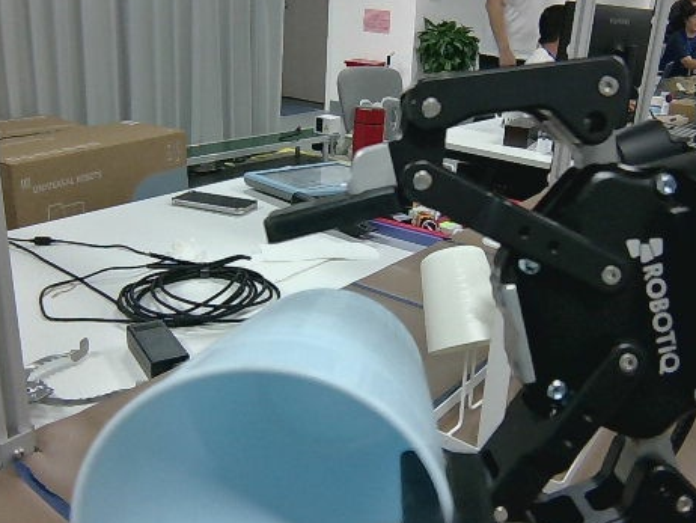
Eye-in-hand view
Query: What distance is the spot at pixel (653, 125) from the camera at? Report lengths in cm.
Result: 19.0
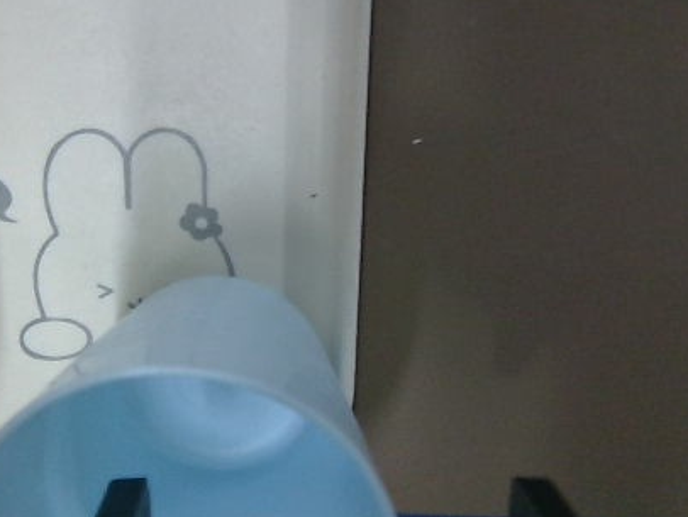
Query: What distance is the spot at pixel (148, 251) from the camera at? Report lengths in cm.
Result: 20.1
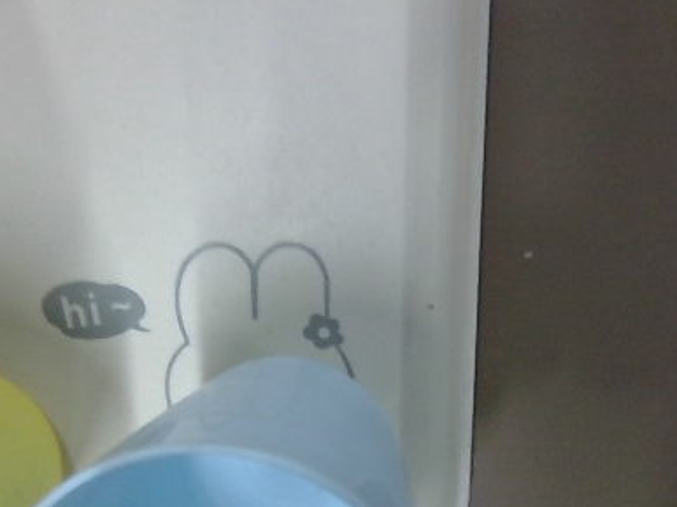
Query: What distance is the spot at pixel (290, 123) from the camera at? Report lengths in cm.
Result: 24.7
